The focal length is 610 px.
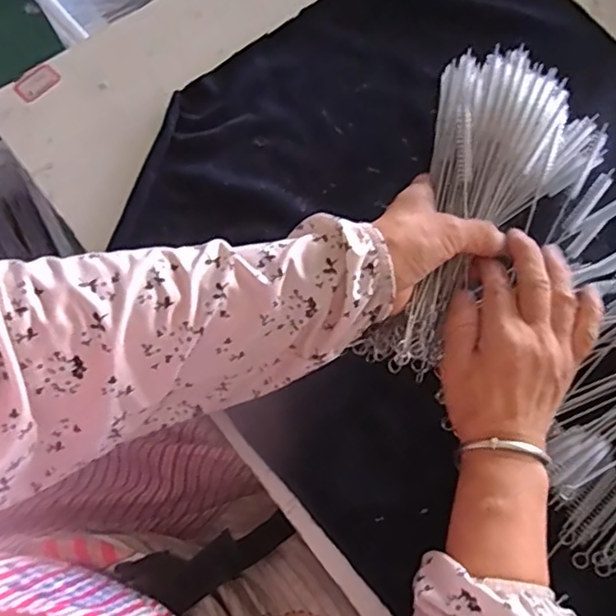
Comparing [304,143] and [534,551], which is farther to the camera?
[304,143]

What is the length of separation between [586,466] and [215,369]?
10.13 inches

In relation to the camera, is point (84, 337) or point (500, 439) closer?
point (84, 337)

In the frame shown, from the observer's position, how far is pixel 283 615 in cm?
43.5

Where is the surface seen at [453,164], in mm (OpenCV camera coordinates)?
(100, -98, 420)

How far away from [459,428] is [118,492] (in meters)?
0.277

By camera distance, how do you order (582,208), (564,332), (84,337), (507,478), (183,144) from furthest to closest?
(183,144) → (582,208) → (564,332) → (507,478) → (84,337)

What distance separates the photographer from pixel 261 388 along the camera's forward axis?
0.396m

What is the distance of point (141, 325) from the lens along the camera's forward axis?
32.7 centimetres

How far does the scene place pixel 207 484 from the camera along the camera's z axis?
0.495m

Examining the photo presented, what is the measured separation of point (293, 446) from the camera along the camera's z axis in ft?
1.522

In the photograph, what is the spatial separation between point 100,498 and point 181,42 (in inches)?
15.60

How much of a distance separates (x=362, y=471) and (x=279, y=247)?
0.611 feet

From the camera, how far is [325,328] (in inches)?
14.73

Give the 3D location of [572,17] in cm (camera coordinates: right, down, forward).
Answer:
(23.9, -26.3, 55.6)

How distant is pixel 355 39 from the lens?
0.551 m

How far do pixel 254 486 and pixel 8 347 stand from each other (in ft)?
0.844

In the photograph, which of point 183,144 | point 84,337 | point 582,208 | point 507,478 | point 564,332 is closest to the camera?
point 84,337

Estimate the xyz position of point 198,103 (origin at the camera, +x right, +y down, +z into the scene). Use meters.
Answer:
(-0.092, -0.172, 0.535)

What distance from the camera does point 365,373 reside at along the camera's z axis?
47.2 centimetres

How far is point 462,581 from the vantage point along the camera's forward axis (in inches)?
12.46

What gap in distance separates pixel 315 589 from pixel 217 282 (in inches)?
9.64
